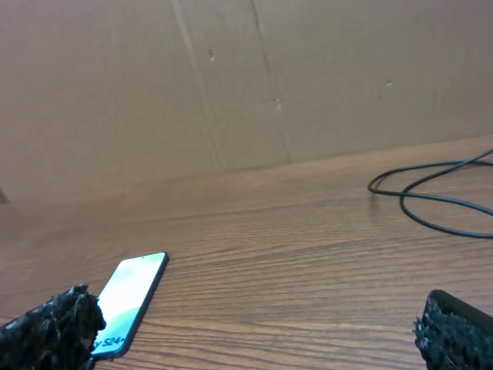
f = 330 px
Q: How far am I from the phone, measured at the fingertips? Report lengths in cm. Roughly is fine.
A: 36 centimetres
